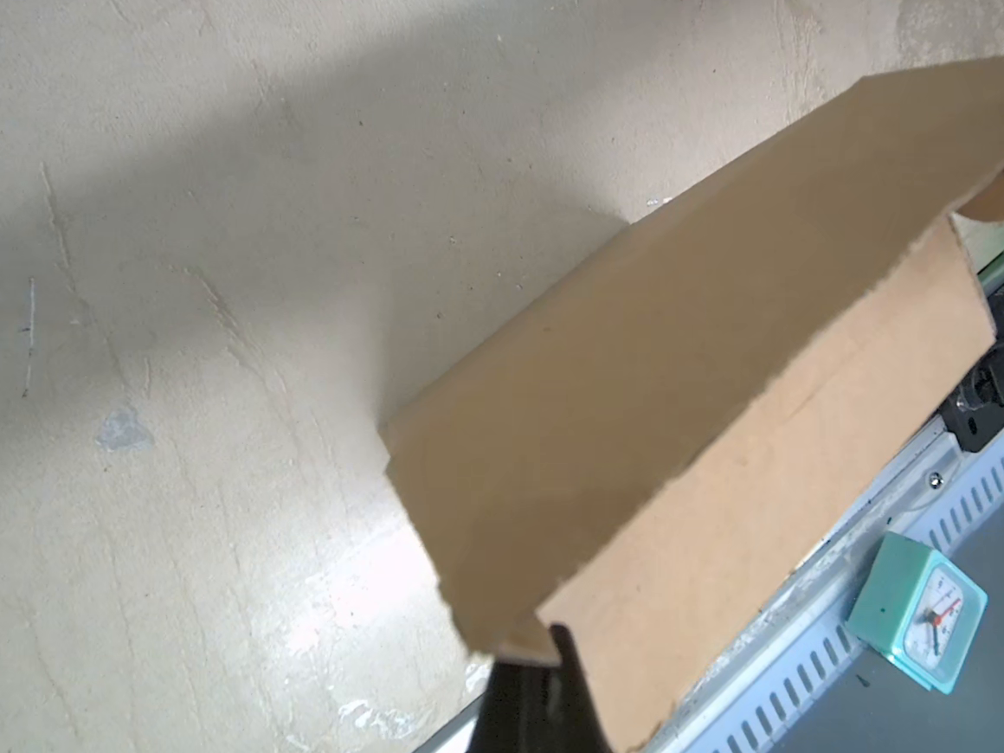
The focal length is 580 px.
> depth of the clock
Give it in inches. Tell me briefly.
I'd say 12.7in.
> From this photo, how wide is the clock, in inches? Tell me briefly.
It's about 2.7in across.
